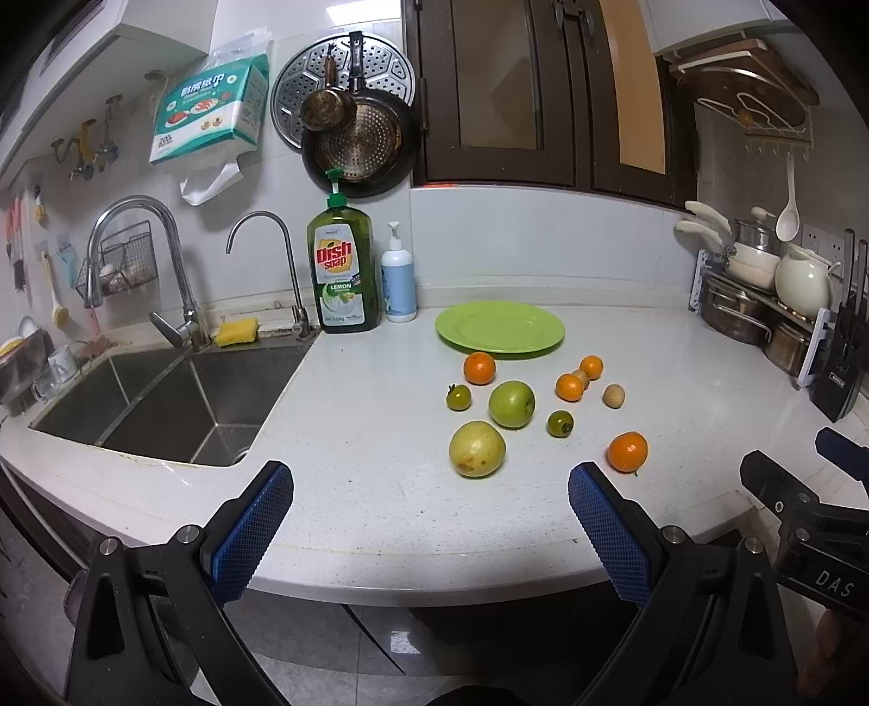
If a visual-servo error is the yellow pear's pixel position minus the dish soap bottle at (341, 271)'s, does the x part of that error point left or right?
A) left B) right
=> B
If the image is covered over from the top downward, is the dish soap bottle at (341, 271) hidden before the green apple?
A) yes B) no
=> A
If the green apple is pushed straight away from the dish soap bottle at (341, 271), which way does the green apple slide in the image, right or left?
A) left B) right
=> B
